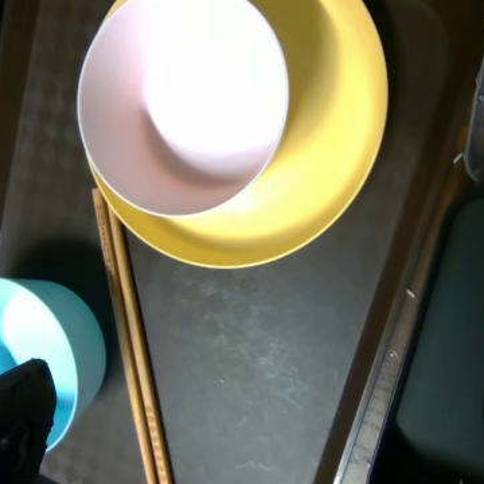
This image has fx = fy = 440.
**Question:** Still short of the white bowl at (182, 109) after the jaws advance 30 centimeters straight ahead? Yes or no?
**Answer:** no

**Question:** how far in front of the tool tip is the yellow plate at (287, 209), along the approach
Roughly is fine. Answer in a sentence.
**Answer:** Ignoring sideways offset, the yellow plate at (287, 209) is ahead of the fingertips along the tool axis by 17 centimeters.

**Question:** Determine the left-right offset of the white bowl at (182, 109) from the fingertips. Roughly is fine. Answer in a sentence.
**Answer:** The lateral shift required before the jaws line up with the white bowl at (182, 109) is 5 centimeters left.

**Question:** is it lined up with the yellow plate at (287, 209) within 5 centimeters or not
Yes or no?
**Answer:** yes

